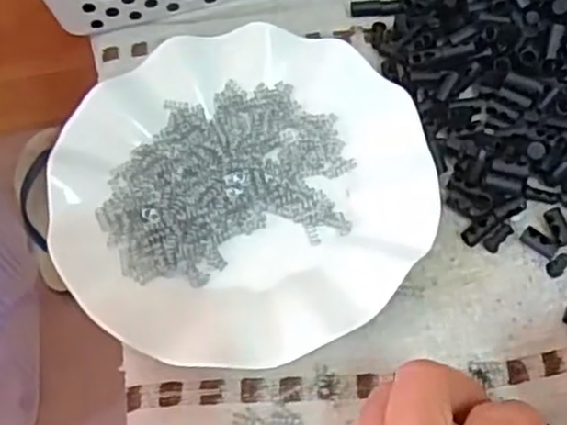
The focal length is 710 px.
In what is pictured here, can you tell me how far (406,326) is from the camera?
1.098 feet

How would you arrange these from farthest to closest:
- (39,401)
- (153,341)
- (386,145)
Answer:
(39,401)
(386,145)
(153,341)

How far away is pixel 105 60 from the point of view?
0.420m

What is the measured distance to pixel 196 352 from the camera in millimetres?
319

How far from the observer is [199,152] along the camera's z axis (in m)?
0.373

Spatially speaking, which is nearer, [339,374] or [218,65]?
[339,374]

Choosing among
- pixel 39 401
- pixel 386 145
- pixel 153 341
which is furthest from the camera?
pixel 39 401

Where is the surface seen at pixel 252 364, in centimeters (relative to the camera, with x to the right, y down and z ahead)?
(-1.3, 6.6, 31.6)

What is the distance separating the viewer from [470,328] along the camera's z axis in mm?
331

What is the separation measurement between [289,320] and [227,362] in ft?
0.111

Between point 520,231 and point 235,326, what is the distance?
14.5cm

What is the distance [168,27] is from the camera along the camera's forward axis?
0.433 meters

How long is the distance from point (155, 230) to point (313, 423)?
0.386ft

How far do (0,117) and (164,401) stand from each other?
65.0 cm

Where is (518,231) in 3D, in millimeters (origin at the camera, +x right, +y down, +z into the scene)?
(116, 10, 347)

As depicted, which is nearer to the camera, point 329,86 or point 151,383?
point 151,383

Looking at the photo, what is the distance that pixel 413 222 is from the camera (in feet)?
1.109

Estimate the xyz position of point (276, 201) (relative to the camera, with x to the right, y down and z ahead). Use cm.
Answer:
(-0.4, -0.6, 36.3)

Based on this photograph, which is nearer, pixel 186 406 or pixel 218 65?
pixel 186 406

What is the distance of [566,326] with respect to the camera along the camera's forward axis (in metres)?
0.327

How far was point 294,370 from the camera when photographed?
0.331 metres

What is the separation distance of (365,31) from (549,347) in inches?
8.00

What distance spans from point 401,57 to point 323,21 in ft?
0.192
